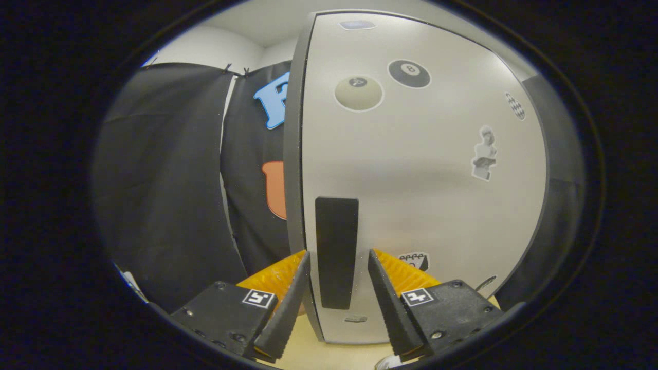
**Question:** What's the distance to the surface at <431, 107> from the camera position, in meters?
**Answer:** 0.113 meters.

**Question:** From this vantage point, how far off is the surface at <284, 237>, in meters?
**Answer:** 0.736 meters.

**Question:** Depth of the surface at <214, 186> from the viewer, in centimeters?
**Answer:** 71.6 centimeters.

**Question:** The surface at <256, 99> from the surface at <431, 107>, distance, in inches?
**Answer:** 38.3 inches.

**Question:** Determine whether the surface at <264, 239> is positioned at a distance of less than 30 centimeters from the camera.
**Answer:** No.

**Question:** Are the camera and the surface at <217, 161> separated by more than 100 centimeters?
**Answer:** No.

